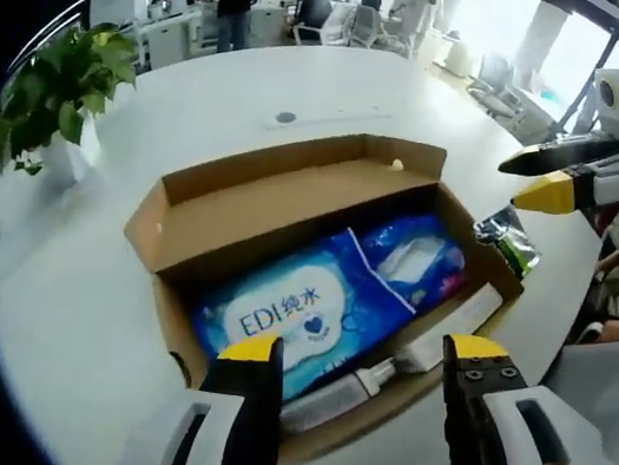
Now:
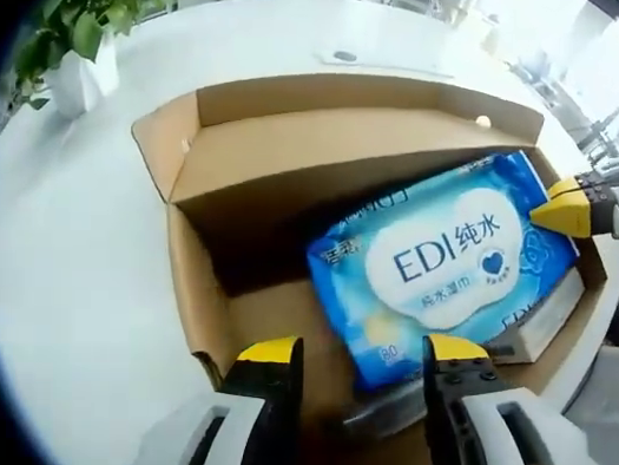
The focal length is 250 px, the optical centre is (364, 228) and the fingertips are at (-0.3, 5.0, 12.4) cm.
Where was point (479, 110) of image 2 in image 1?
[394, 155]
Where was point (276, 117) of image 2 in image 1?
[225, 192]
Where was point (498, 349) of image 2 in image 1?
[399, 361]
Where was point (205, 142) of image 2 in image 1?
[174, 221]
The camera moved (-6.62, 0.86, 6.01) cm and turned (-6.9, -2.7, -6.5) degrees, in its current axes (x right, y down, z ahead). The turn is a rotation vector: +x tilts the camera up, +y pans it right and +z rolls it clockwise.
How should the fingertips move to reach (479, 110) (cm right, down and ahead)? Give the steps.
Match in image 1: (394, 155)
Lens distortion: too large to triangulate
Depth ~ 25.1 cm
Right of the camera ~ 13.7 cm
Down from the camera ~ -14.0 cm
From the fingertips = (right, down, depth) - fingertips = (13.7, -14.0, 25.1) - (-0.3, 5.0, 12.4) = (14.0, -19.0, 12.7) cm
Would the fingertips close on that exact spot? no
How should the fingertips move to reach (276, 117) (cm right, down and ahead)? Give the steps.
Match in image 1: (225, 192)
Lens distortion: too large to triangulate
Depth ~ 20.1 cm
Right of the camera ~ -8.0 cm
Down from the camera ~ -10.1 cm
From the fingertips = (right, down, depth) - fingertips = (-8.0, -10.1, 20.1) - (-0.3, 5.0, 12.4) = (-7.7, -15.1, 7.7) cm
Would the fingertips close on that exact spot? no
